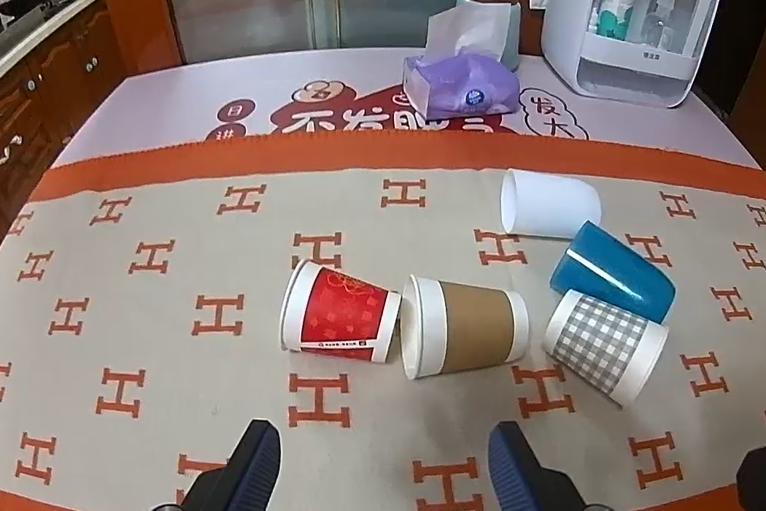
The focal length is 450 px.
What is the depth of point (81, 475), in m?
0.292
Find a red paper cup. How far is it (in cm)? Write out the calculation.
Pixel: (338, 315)
Edge pixels: (283, 301), (396, 325)
Apparent size = √((396 − 283)² + (325 − 301)²) = 116 px
True size ≈ 8.2 cm
Distance = focal length × true size / apparent size = 450 × 8.2 / 116 = 31.8 cm
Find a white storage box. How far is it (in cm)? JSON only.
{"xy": [610, 68], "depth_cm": 59.2}
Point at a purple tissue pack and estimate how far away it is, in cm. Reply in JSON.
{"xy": [460, 85], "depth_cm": 52.9}
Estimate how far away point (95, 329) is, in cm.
37.2
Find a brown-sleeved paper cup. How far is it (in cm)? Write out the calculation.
Pixel: (452, 325)
Edge pixels: (464, 285), (464, 369)
Apparent size = 369 − 285 = 84 px
True size ≈ 6.2 cm
Distance = focal length × true size / apparent size = 450 × 6.2 / 84 = 33.2 cm
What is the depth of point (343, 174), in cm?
49.1
